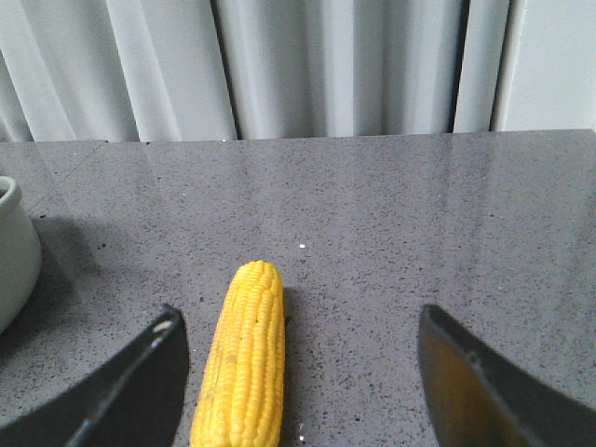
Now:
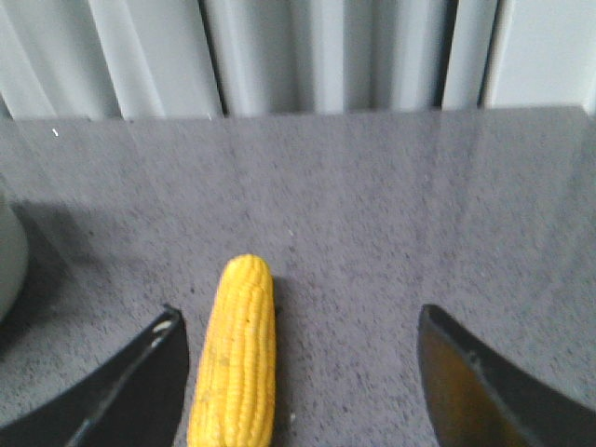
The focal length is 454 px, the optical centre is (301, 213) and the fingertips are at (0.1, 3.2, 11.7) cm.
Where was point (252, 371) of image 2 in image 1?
[260, 369]
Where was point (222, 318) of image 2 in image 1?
[230, 318]
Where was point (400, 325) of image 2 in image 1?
[415, 336]
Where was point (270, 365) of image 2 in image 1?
[279, 366]
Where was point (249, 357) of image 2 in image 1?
[257, 355]
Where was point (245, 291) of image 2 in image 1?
[254, 293]
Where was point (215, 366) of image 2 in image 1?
[222, 363]
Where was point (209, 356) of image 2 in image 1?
[215, 354]
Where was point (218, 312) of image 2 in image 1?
[226, 313]
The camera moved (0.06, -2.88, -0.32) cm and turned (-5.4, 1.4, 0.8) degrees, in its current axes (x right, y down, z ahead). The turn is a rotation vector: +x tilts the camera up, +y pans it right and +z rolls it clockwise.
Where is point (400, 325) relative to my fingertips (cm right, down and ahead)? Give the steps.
In image 1: (415, 336)
Lens distortion: small
Corrected for the turn = (415, 336) rotated by (5.4, -1.4, -0.8) degrees = (402, 289)
Parallax in y = 289 - 325 = -36 px
Pixels from centre = 289 - 213 = 76 px
Depth = (focal length * move down - pixels from centre * move ahead) / parallax = (454 * (-2.88) - 76 * (-0.32)) / (-36) = (-1307.52 - (-24.32)) / (-36) = -1283.2 / (-36) = 35.6 cm
Right of the camera = (x - centre x) * depth / focal length = (400 - 301) * 35.6 / 454 = 7.8 cm
Down from the camera = (y - centre y) * depth / focal length = (325 - 213) * 35.6 / 454 = 8.8 cm
Offset = (right, down, depth) - fingertips = (7.8, 8.8, 35.6) - (0.1, 3.2, 11.7) = (7.7, 5.6, 23.9) cm
Between the fingers? no
